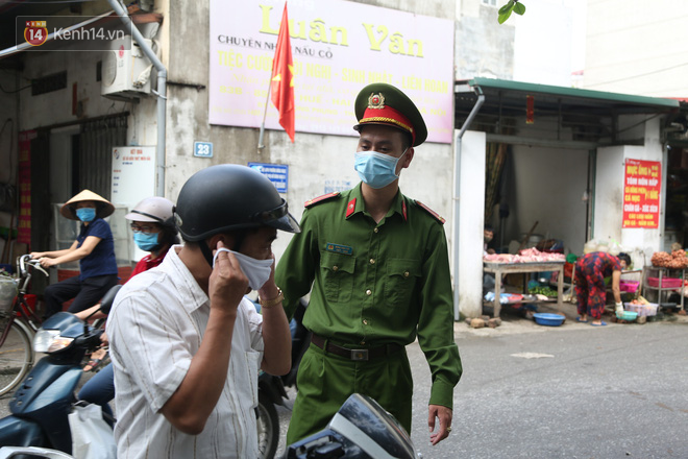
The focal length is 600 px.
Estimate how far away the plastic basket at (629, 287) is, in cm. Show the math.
Edges: (619, 284), (639, 285)
Actual size ~ 34.9 cm
Apparent size = sqrt((639 - 619)**2 + (285 - 284)**2) = 20 px
Depth = focal length * actual size / apparent size = 600 * 34.9 / 20 = 1047.0 cm
